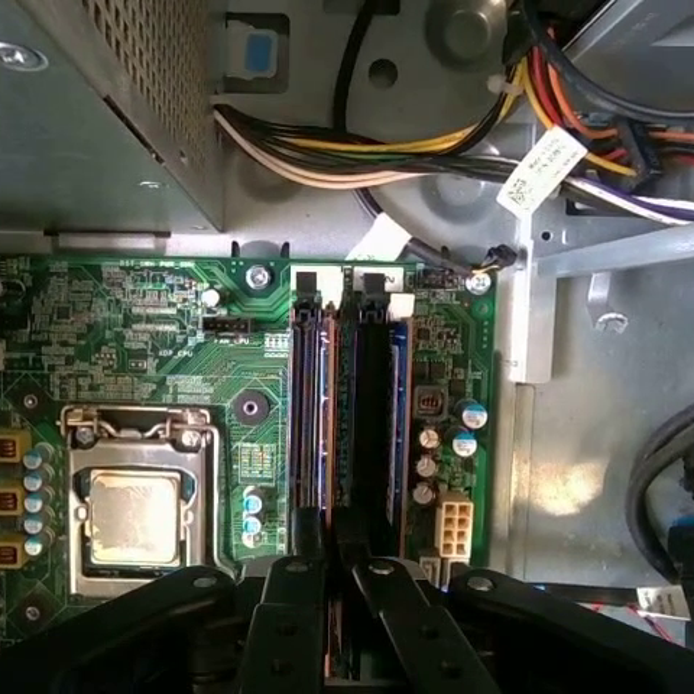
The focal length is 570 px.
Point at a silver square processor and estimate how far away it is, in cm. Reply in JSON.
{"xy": [132, 502], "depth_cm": 19.0}
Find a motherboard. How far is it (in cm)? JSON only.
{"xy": [52, 433], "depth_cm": 19.3}
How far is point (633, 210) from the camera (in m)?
0.168
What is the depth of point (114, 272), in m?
0.190
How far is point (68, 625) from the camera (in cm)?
8.8
